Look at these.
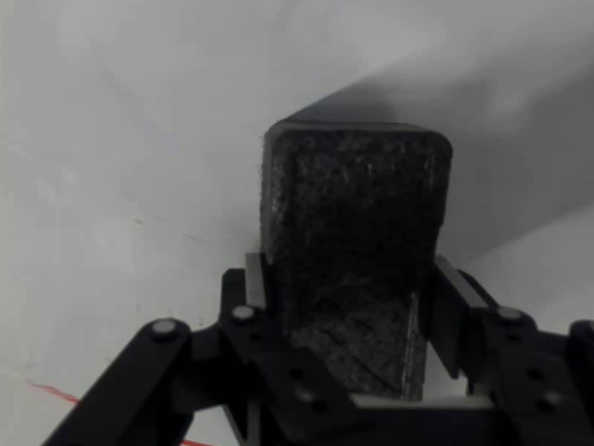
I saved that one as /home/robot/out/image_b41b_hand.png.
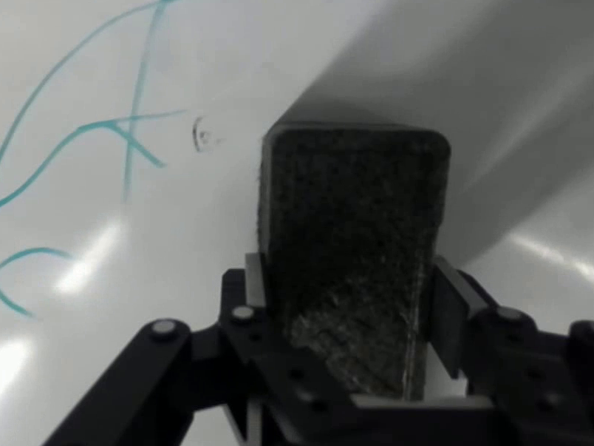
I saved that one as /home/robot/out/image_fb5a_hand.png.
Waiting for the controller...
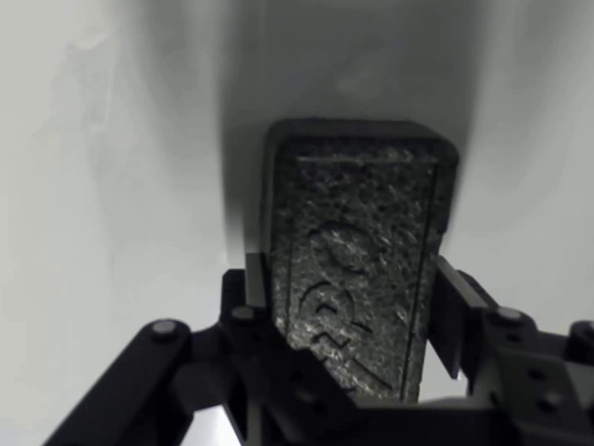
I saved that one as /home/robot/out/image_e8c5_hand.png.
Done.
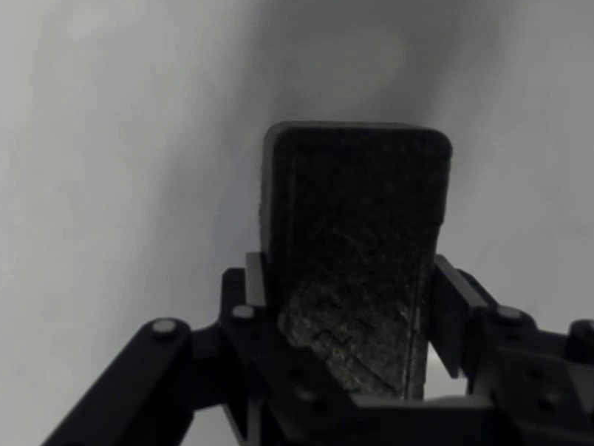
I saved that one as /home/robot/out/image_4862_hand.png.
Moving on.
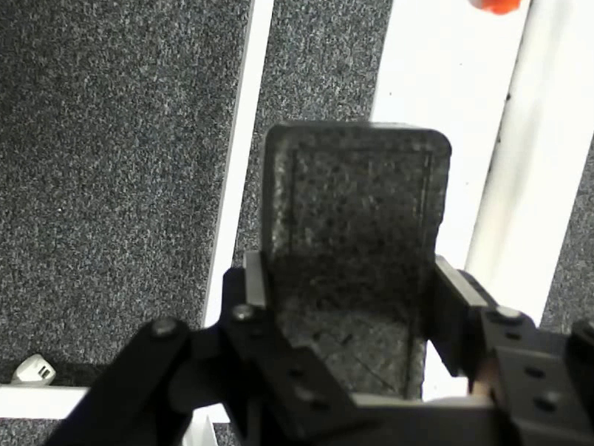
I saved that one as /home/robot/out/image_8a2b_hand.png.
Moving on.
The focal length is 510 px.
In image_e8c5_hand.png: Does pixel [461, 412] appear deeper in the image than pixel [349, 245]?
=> No.
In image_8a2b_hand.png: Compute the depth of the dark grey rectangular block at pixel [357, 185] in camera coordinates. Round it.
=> About 0.15 m.
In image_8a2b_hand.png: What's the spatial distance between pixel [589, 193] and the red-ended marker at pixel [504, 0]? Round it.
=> About 1.22 m.
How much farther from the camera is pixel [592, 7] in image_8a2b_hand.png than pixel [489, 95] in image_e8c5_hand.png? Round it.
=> 0.07 m.
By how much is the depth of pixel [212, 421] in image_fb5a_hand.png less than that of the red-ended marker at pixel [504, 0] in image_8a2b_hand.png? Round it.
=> 0.05 m.
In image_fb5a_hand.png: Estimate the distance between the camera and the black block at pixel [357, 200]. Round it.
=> About 0.14 m.
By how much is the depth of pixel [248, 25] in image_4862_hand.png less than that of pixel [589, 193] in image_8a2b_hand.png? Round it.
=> 1.05 m.
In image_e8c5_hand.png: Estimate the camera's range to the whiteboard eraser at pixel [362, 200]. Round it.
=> About 0.14 m.
